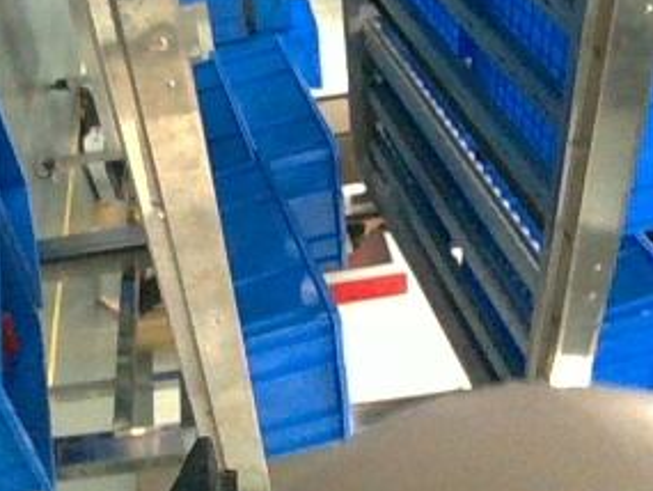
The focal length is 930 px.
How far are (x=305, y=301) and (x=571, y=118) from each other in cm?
50.0

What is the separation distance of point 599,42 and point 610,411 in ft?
3.62

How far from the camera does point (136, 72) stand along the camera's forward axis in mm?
1032

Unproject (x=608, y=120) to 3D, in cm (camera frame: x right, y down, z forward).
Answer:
(34.0, -15.3, 118.7)

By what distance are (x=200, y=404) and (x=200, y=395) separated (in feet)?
0.07

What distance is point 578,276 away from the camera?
1370 millimetres

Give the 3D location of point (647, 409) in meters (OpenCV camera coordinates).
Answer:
(0.026, 0.014, 0.080)

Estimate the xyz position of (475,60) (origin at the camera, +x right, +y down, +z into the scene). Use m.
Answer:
(0.249, -0.317, 1.632)

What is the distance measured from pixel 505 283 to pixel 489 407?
1.65 m

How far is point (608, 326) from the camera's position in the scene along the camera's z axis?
4.912 feet

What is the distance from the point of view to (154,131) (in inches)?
43.05

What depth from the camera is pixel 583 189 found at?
125.9 centimetres

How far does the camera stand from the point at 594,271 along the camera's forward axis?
137.4cm

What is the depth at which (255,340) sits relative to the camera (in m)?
1.43

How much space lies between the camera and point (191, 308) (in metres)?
1.31

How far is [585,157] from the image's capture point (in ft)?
4.02

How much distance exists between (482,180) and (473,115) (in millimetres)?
157
